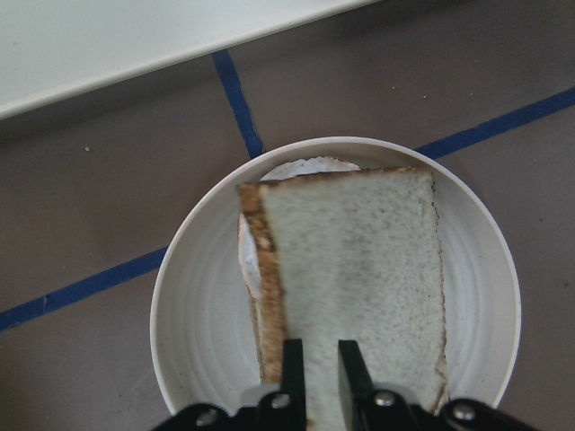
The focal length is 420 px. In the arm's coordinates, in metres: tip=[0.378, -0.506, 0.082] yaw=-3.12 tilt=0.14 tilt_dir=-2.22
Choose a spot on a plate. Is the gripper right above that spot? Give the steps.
Plate: pixel (204, 358)
Going straight down, the gripper lands at: (308, 339)
Gap right in the image ~ -0.053 m
Gap up in the image ~ -0.020 m
Image right, in the arm's axes = (cos(yaw), sin(yaw)) = (cos(-3.12), sin(-3.12)) = (-1.000, -0.022)
Image up, in the arm's axes = (-sin(yaw), cos(yaw)) = (0.022, -1.000)
Move = gap right * image right + gap up * image up = -0.053 * (-1.000, -0.022) + (-0.020) * (0.022, -1.000) = (0.053, 0.021) m
Target = tip + move = (0.378, -0.506) + (0.053, 0.021) = (0.431, -0.485) m
Distance to move = sqrt(0.053**2 + 0.021**2) = 0.057 m
Lined up (within 0.02 m)? 0.057 >= 0.02, so no
